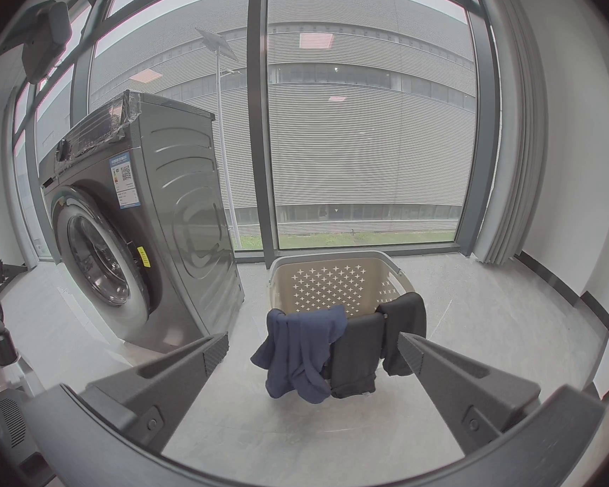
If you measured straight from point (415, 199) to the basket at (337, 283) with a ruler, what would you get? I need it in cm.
Approx. 89.9 cm

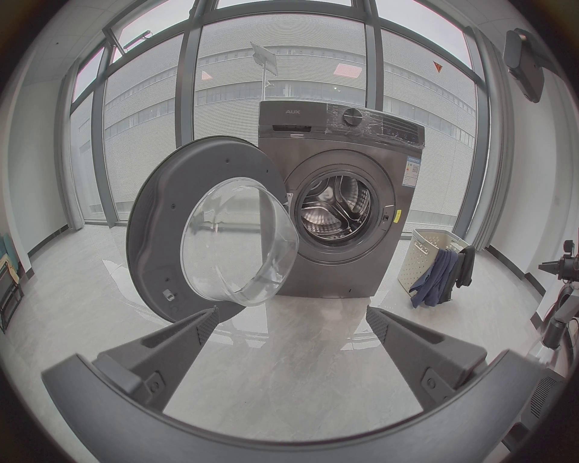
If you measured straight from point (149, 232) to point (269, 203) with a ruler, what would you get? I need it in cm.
Approx. 25.1 cm

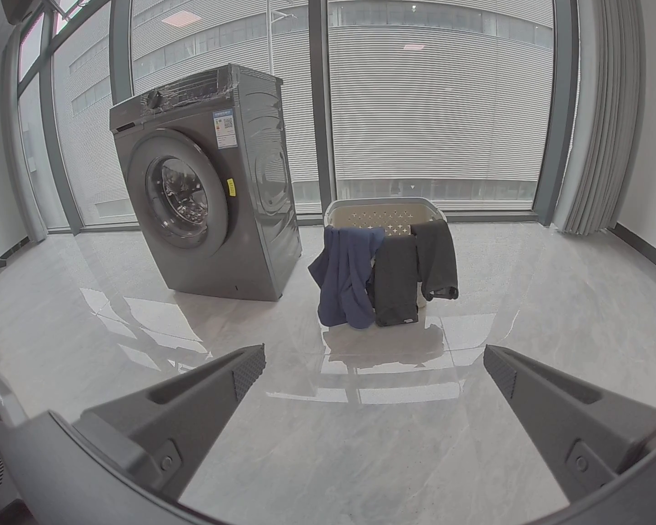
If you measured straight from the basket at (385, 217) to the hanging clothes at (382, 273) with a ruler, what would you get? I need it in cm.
Approx. 28.7 cm

